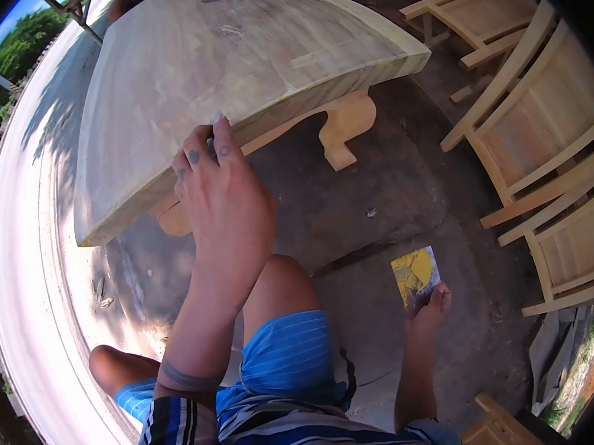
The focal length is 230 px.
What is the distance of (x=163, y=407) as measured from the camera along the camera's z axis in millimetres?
156

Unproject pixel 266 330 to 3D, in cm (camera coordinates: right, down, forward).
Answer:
(-5.2, 19.1, 36.9)

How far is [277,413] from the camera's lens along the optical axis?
248mm

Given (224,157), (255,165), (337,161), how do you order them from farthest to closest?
(255,165)
(337,161)
(224,157)

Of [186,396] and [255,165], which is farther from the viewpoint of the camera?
[255,165]

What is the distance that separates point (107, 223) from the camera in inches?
9.67

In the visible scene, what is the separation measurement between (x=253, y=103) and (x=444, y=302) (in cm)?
42.5

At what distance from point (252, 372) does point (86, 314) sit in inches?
49.36

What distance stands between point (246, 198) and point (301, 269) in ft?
0.96

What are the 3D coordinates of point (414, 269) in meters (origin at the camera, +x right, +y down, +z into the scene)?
(0.206, 0.080, 0.358)

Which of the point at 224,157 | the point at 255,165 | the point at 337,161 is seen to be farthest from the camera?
the point at 255,165

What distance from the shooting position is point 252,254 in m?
0.17

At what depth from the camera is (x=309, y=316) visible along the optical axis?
382 millimetres

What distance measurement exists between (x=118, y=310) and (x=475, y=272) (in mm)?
1604

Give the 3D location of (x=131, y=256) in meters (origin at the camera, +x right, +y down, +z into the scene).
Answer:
(-0.667, 0.130, 0.739)

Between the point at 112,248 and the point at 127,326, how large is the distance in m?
0.43

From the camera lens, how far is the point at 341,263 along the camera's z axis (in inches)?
26.78

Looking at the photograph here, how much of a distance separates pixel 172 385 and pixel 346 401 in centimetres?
38.0

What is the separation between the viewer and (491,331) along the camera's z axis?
1.996 feet

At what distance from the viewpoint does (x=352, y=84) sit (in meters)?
0.27

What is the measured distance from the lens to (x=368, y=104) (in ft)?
1.36

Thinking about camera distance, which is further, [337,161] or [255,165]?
[255,165]

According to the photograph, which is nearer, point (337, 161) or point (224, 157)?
point (224, 157)
